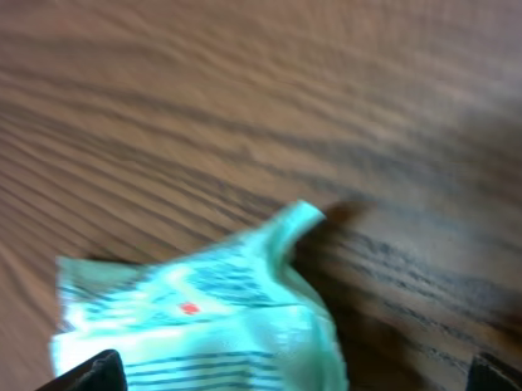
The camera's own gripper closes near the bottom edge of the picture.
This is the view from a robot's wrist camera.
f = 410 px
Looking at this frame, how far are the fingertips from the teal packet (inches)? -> Around 1.4 inches
